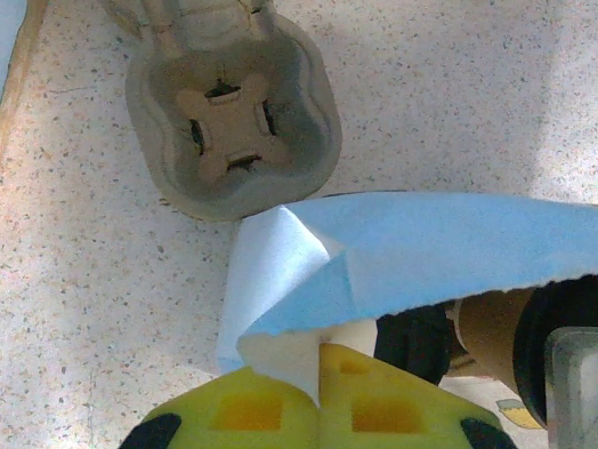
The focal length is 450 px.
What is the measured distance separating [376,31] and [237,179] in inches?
6.75

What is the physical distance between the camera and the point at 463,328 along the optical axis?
0.278 metres

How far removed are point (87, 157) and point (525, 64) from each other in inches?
13.65

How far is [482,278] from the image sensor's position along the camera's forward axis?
0.200 ft

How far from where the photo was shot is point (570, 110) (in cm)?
36.9

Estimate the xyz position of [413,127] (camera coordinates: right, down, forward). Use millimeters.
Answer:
(89, -75, 338)

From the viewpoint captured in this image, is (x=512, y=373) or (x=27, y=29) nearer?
(x=512, y=373)

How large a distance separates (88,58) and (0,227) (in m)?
0.120

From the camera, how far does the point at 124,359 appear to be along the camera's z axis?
0.965ft

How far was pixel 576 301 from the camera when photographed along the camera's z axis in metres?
0.197

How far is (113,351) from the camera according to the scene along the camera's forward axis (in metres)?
0.293

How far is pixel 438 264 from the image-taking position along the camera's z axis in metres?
0.064

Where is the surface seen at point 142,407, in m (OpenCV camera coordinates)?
(-0.102, 0.119, 0.296)

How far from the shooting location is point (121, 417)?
294 millimetres

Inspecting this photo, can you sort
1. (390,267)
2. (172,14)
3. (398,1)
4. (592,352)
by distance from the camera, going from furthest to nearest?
(398,1)
(172,14)
(592,352)
(390,267)

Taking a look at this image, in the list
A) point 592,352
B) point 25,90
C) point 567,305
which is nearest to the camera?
point 592,352

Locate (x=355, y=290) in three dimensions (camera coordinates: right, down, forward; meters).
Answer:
(0.009, 0.010, 0.070)

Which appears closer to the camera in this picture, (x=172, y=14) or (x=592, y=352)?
(x=592, y=352)

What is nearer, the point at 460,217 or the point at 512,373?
the point at 460,217

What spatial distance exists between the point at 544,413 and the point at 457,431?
0.585 feet

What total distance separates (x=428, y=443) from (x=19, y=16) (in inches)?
12.81

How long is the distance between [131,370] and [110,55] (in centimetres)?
20.7

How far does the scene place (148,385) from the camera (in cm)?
29.7
